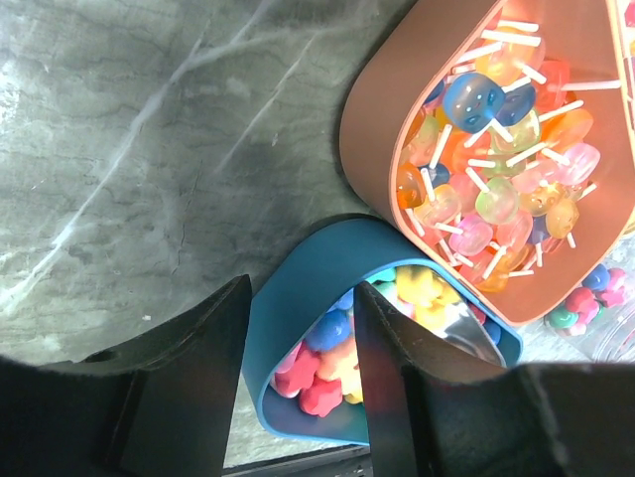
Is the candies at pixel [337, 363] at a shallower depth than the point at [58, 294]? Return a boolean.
false
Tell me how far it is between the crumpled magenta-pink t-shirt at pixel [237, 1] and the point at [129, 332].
This photo doesn't show any crumpled magenta-pink t-shirt.
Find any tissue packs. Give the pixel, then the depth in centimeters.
I don't see the tissue packs anywhere in the frame.
